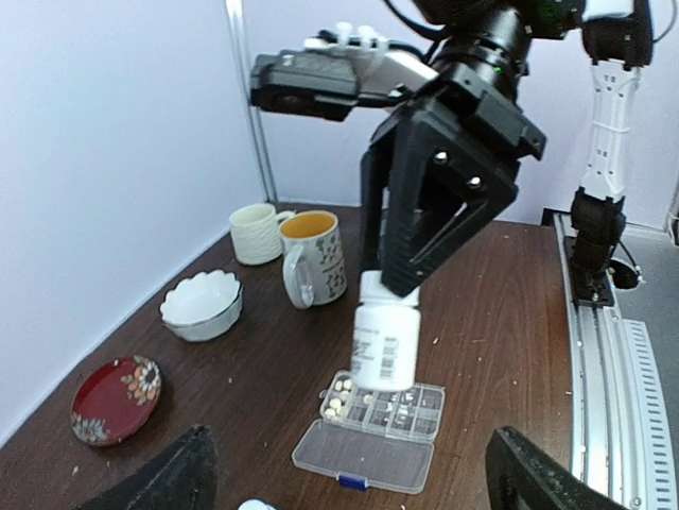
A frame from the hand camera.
<question>Please tell me how long the cream mug at (314, 278) is. Report lengths in inches. Leave out the unit.</question>
<answer>5.7</answer>
<question>What's the grasp width for the bottle at (387, 319)? Report lengths in inches. Leave out the unit.</question>
<answer>1.3</answer>
<question>Quick question, how long is the bottle at (387, 319)? Report lengths in inches. Leave out the unit.</question>
<answer>1.9</answer>
<question>Compare the cream mug at (314, 278) with the bottle at (387, 319): which one is closer to the camera?</question>
<answer>bottle</answer>
<question>how far away is the white bowl from the camera in this shot
Report lengths in inches. Leave out the unit.</question>
<answer>21.9</answer>
